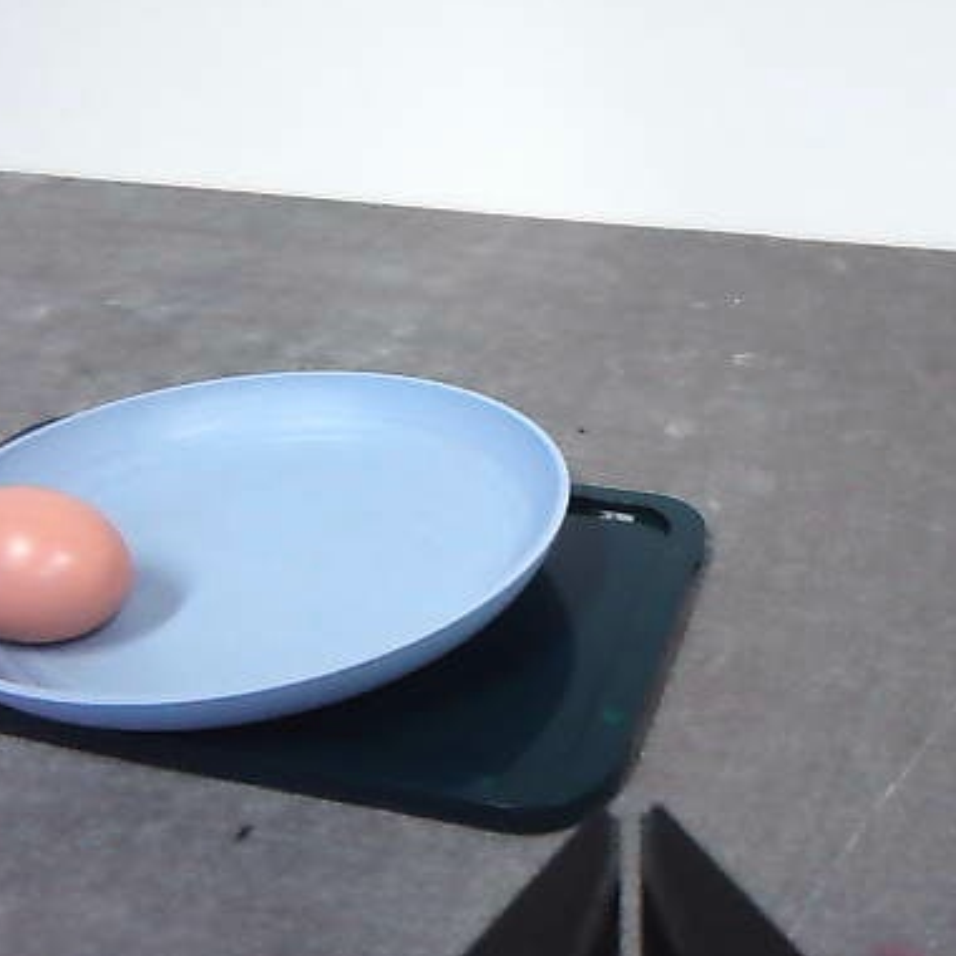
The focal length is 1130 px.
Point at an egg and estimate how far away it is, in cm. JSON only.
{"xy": [26, 564], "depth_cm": 30.7}
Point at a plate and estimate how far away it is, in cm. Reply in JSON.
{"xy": [328, 527], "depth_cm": 38.2}
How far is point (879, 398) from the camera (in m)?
0.509
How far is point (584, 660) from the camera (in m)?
0.336
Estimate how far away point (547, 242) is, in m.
0.687
